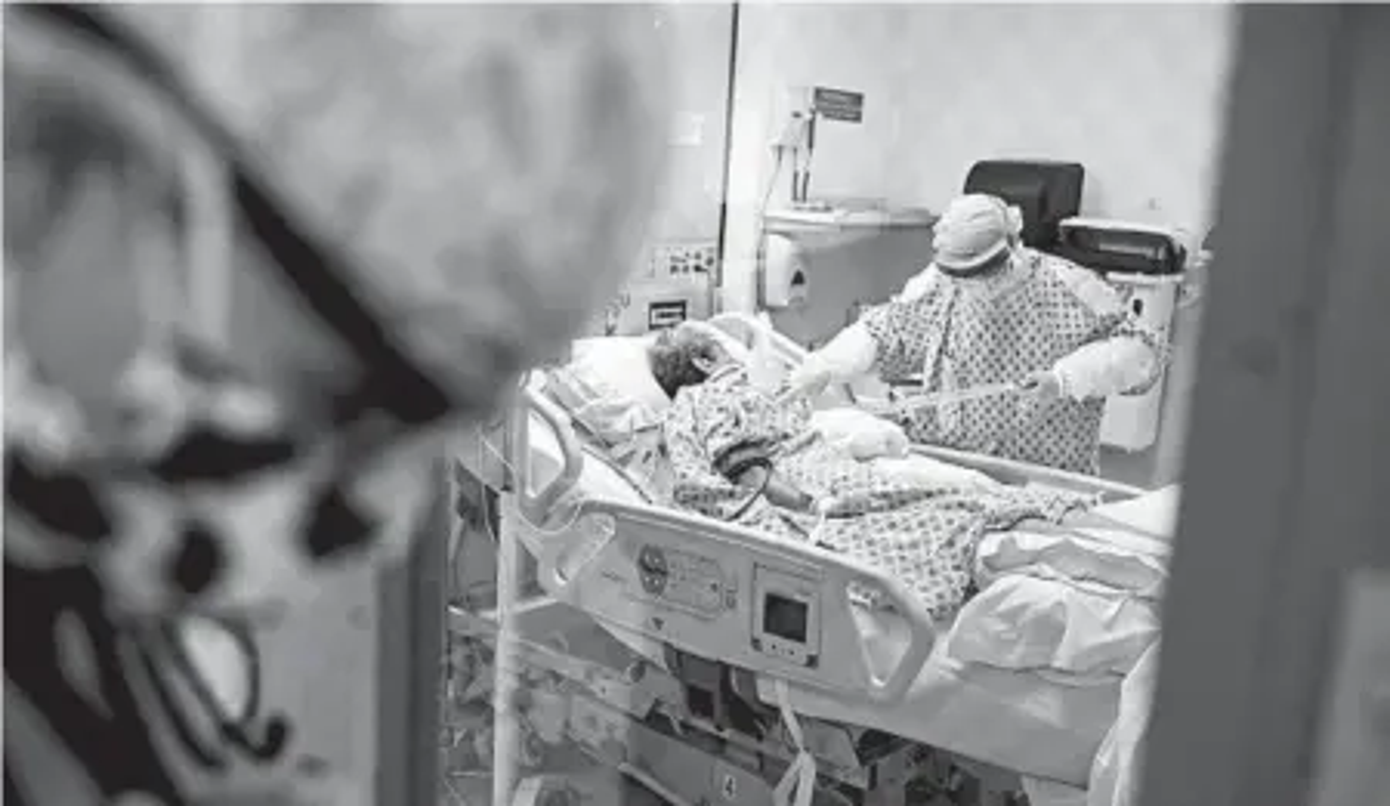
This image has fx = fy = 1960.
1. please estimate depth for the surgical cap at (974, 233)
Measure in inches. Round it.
about 185 inches
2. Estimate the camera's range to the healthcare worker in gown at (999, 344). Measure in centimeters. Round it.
about 480 centimeters
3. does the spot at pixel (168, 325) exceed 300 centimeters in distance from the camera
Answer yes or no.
no
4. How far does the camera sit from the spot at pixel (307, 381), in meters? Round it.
about 2.22 meters
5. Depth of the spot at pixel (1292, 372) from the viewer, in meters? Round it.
about 2.12 meters
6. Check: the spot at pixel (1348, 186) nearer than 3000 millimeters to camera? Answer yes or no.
yes
